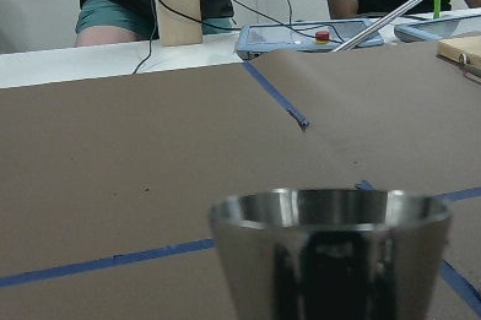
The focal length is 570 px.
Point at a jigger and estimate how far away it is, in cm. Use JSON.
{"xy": [330, 270], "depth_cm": 17.4}
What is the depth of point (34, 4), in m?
2.348
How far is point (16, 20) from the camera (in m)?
2.348
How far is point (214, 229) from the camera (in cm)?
20.2
